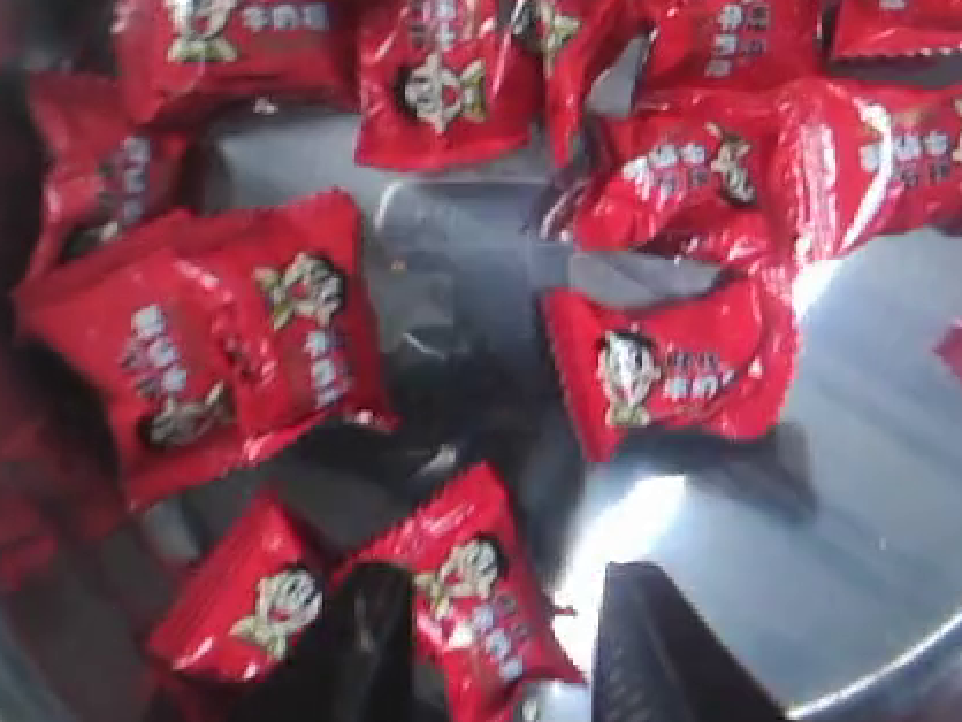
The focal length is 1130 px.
Along the direction of approach, how far does the steel bowl at (x=889, y=552) lie ahead of the tips, in cm? Tell me briefly.
Answer: 7.6 cm ahead.
What lateral correction lines the TCP up with the steel bowl at (x=889, y=552), in cm? Tell me briefly.
Answer: About 6.9 cm to the right, I think.
